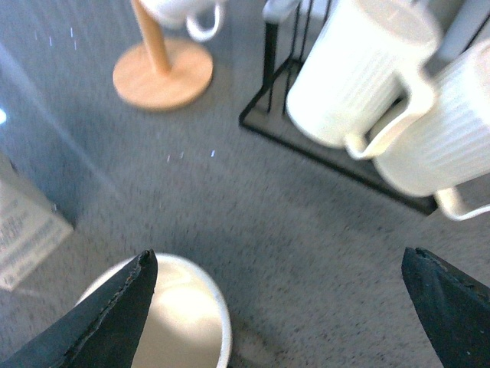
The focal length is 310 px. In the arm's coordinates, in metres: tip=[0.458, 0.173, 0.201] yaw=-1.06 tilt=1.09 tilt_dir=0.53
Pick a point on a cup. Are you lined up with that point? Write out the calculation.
Cup: at (373, 47)
Where the gripper would land, going straight down: (260, 331)
Offset right in the picture ~ 0.071 m
Offset up in the picture ~ 0.146 m
Picture right, in the arm's axes = (cos(yaw), sin(yaw)) = (cos(-1.06), sin(-1.06)) = (0.489, -0.872)
Picture up, in the arm's axes = (-sin(yaw), cos(yaw)) = (0.872, 0.489)
Move = offset right * picture right + offset up * picture up = 0.071 * (0.489, -0.872) + 0.146 * (0.872, 0.489) = (0.162, 0.009) m
Target = tip + move = (0.458, 0.173) + (0.162, 0.009) = (0.620, 0.182) m
Distance to move = sqrt(0.162**2 + 0.009**2) = 0.162 m
Lined up (within 0.02 m)? 0.162 >= 0.02, so no
